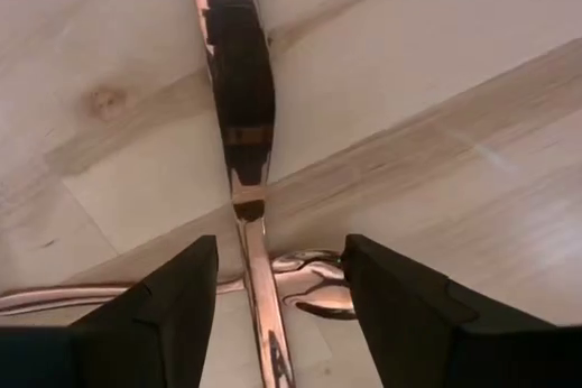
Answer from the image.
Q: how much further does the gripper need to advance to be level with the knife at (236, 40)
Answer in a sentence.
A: Along the tool axis, the knife at (236, 40) sits beyond the tool tip by 2 centimetres.
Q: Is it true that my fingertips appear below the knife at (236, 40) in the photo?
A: Yes.
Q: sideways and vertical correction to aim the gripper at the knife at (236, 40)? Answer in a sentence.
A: To center the knife at (236, 40) on the tool axis, the gripper moves 1 centimetre left and 6 centimetres up.
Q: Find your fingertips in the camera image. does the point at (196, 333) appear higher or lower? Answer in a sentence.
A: In the camera image, the point at (196, 333) appears lower than the fingertips.
